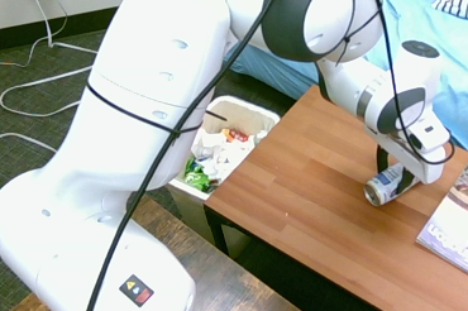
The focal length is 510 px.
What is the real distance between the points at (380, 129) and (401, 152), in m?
0.17
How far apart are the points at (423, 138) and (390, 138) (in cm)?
10.6
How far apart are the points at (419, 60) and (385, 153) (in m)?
0.28
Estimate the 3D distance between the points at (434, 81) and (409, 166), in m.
0.19
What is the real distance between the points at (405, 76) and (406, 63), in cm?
2.4
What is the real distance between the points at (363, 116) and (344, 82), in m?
0.07
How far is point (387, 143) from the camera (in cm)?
101.7
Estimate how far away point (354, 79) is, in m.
0.85
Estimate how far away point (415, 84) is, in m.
0.84
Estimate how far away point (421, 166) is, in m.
0.95
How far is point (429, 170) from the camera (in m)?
0.93
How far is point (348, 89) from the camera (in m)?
0.85
